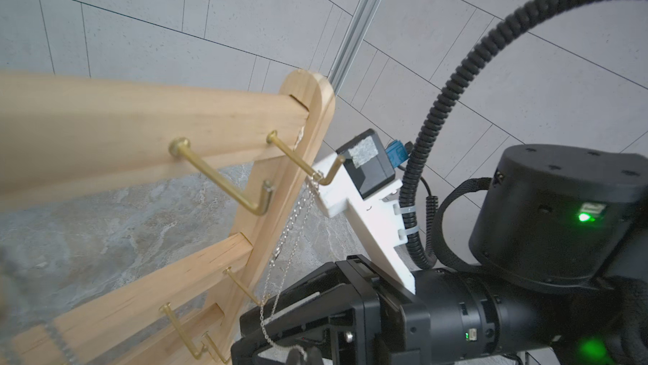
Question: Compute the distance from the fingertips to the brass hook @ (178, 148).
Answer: 0.084 metres

